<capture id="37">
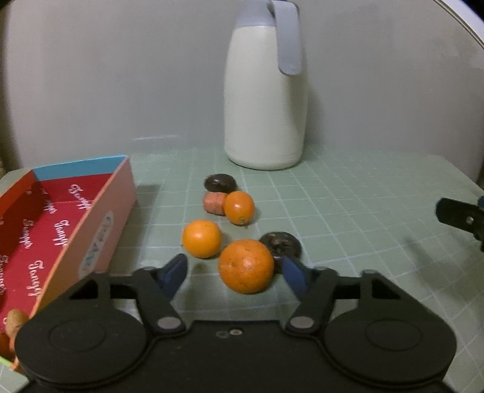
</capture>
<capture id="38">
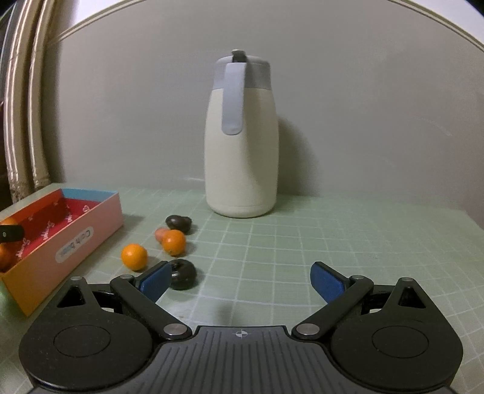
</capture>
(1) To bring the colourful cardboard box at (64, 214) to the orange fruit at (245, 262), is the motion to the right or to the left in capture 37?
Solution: Right
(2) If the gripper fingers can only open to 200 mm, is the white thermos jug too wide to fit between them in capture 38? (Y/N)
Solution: N
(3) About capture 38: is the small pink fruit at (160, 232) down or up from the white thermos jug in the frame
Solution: Down
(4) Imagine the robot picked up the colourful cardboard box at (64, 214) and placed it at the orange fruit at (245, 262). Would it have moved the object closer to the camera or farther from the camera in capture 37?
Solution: Closer
